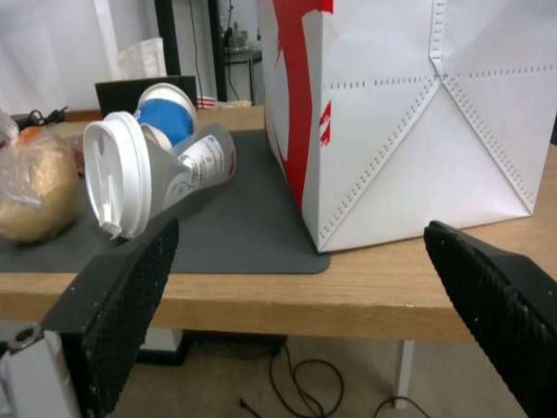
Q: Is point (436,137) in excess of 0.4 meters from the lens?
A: No.
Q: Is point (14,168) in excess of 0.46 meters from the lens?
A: No.
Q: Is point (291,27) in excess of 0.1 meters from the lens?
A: Yes.
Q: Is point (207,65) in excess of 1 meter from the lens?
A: Yes.
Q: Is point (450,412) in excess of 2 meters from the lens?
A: No.
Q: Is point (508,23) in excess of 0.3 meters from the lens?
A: No.
